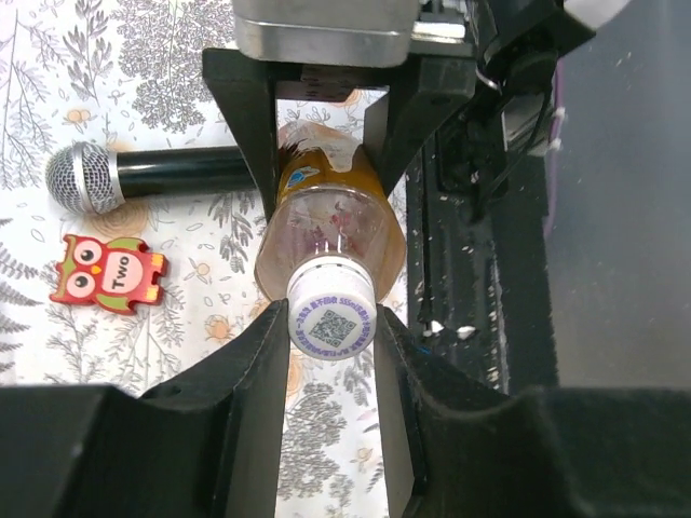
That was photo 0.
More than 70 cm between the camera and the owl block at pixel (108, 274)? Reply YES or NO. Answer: NO
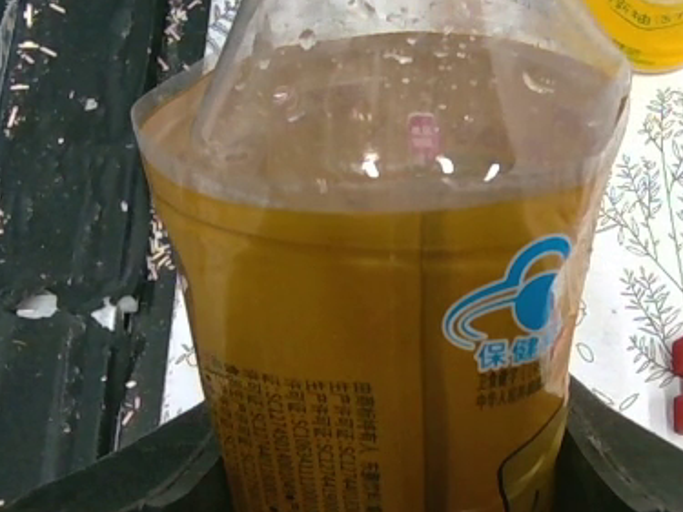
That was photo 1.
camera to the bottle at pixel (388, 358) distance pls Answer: It's 7.3 cm away.
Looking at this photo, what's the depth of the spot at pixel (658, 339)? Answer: 26.7 cm.
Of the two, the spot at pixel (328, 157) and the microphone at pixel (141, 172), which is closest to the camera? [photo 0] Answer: Closer: the spot at pixel (328, 157)
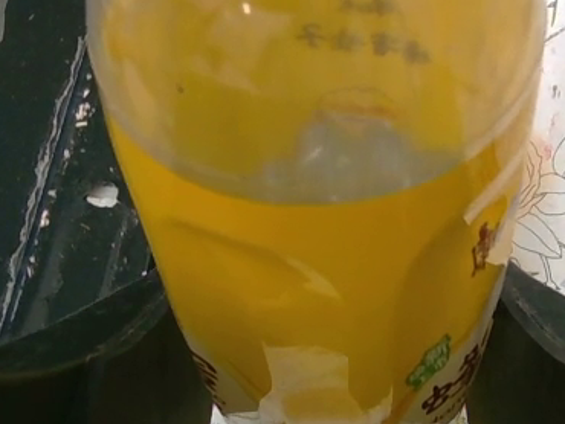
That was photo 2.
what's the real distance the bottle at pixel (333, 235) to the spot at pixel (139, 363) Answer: I'd say 3.9 cm.
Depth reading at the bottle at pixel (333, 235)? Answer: About 6.2 cm.
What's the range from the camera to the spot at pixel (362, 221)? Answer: About 6.1 cm.
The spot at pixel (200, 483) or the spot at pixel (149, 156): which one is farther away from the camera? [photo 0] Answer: I think the spot at pixel (149, 156).
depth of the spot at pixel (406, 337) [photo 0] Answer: The depth is 11.0 cm.
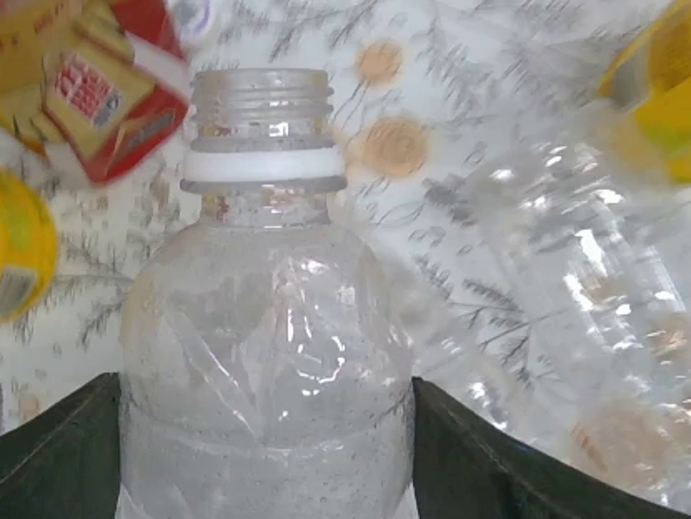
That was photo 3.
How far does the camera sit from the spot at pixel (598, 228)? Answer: The camera is 29.4 cm from the spot at pixel (598, 228).
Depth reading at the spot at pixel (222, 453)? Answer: 11.4 cm from the camera.
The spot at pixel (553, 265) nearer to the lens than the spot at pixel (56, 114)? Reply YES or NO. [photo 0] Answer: NO
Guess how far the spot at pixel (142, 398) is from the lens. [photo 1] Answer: The camera is 28.5 cm from the spot at pixel (142, 398).
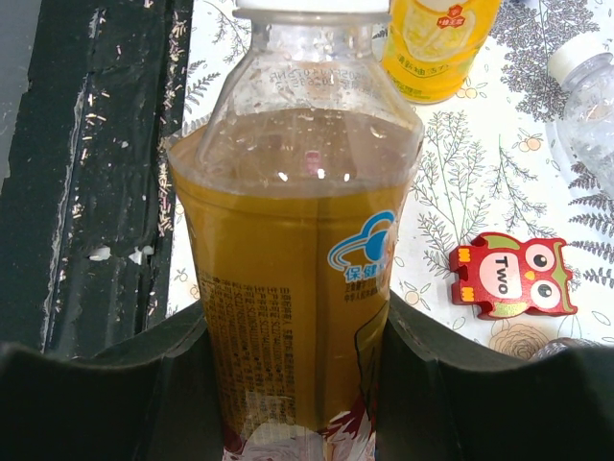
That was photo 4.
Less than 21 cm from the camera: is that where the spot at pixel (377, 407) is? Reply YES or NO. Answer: YES
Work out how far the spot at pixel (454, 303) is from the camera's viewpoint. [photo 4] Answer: The camera is 24.6 cm from the spot at pixel (454, 303).
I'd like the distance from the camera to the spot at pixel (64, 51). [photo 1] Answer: Maybe 33.8 cm.
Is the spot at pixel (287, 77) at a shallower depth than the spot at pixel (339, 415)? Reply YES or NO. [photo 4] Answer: YES
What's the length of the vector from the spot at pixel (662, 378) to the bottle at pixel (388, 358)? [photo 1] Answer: About 22.5 cm apart.
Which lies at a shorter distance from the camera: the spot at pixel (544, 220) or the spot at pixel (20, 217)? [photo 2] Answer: It looks like the spot at pixel (544, 220) is nearer.
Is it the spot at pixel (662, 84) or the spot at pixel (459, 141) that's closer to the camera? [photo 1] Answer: The spot at pixel (459, 141) is nearer.
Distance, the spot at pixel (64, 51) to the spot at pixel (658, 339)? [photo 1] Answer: That's roughly 28.6 cm.
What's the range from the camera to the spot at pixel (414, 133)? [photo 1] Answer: Around 6.9 cm.
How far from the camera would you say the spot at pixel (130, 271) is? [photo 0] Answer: It's about 29.9 cm away.
